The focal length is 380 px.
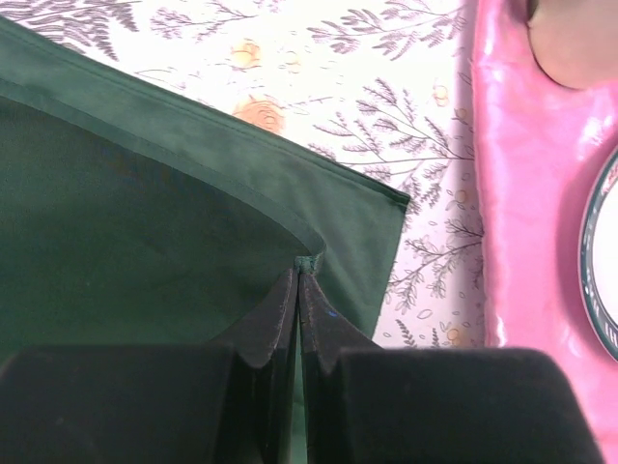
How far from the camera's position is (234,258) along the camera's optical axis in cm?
19.8

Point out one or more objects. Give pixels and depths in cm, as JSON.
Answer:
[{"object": "pink cloth", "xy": [531, 193], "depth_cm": 24.1}, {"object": "napkin", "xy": [145, 213], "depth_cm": 19.5}, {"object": "plate", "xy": [597, 242], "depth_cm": 26.4}]

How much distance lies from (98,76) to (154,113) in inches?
1.27

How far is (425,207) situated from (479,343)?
0.342 feet

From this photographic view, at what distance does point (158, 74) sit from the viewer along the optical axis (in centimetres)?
20.6

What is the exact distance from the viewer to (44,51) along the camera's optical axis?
19.1 centimetres

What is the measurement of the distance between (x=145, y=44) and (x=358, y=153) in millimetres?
135

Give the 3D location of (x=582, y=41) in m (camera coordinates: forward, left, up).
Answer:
(0.226, -0.170, 0.117)

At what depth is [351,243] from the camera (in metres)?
0.237

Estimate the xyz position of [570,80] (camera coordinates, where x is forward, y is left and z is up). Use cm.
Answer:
(25.4, -18.3, 10.5)

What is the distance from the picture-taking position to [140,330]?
0.198m

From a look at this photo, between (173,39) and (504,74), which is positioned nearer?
(173,39)

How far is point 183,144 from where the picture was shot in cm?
21.0

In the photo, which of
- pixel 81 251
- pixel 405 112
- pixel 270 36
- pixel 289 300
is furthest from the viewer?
pixel 405 112

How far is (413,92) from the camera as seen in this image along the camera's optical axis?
0.241 metres

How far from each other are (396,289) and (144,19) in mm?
215

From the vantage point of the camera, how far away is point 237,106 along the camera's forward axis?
0.710ft

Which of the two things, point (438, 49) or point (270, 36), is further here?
point (438, 49)
